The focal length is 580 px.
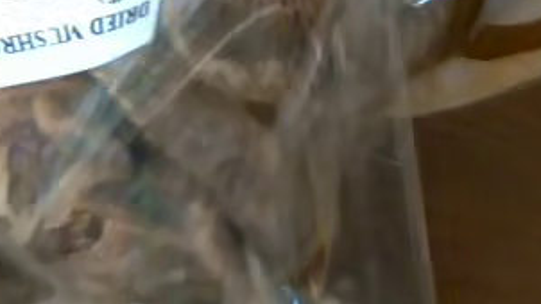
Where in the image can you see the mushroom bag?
[163,126]

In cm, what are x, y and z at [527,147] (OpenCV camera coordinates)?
(7.1, -0.1, 15.8)

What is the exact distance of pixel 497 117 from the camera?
15.4 centimetres

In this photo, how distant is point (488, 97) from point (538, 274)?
0.053 m

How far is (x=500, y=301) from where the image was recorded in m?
0.160

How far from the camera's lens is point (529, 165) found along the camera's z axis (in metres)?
0.158

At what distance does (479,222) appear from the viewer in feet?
0.508

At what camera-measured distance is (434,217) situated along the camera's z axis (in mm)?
150

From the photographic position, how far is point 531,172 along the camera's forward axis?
0.521 feet

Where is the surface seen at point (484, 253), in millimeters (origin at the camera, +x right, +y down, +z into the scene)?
(58, 27, 156)

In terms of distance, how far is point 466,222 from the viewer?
15.4 cm

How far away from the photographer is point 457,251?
154 mm
